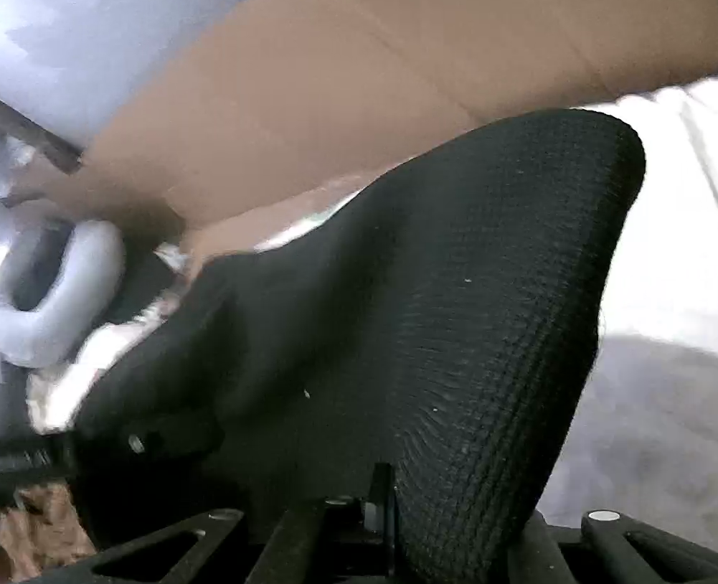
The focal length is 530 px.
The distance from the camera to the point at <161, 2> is 48.1 cm.
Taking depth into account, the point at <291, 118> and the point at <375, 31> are 17.2 cm apart.
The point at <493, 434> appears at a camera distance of 8.7 cm.
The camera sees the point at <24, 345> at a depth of 72.2 cm.
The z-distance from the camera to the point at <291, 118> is 53.5 cm.
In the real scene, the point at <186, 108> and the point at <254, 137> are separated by 9.0 cm, point to point.
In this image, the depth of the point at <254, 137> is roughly 58.3 cm.
